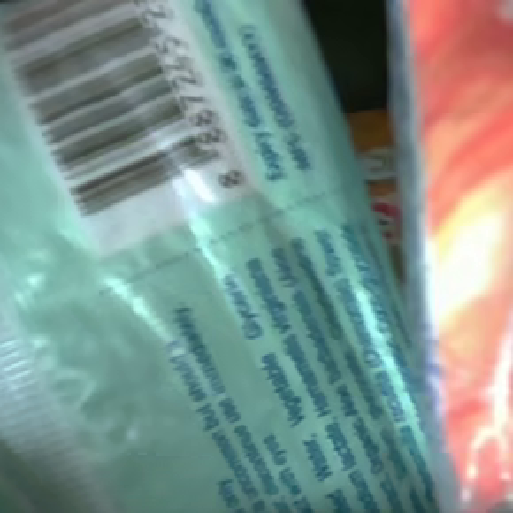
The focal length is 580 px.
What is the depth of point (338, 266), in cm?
5.7
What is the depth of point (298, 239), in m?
0.056
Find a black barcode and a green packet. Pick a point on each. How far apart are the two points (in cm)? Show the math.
Black barcode: pixel (126, 147), depth: about 5.5 cm
Green packet: pixel (80, 245), depth: about 5.5 cm
Difference across the image: about 1.0 cm
Depth difference = 5.5 - 5.5 = 0.0 cm
Straight-line distance = sqrt(difference across the image^2 + depth difference^2) = sqrt(1.0^2 + 0.0^2) = 1.0 cm
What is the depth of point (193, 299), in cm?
5.6
